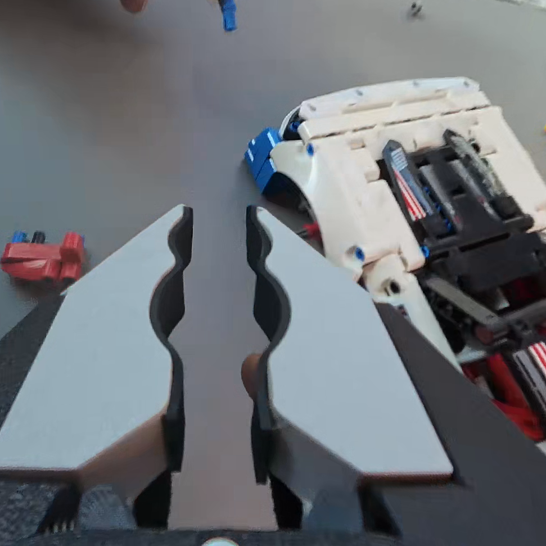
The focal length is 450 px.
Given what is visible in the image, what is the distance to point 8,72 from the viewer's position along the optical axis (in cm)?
20.3

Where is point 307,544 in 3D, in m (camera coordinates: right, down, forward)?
(0.003, 0.031, 0.054)

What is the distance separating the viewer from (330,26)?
0.28 meters

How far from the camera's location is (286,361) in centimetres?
8.2

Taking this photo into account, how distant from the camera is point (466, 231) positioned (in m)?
0.19

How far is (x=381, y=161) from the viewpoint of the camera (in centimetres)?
19.5

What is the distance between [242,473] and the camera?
17.9 cm

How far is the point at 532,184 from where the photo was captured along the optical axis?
0.21 metres

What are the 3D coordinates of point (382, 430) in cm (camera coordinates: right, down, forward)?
(1.6, 2.4, 7.2)

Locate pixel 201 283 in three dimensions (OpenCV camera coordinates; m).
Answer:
(-0.033, 0.004, 0.199)

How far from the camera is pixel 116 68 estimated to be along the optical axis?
22.3cm

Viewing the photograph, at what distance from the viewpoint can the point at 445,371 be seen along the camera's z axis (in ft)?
0.27
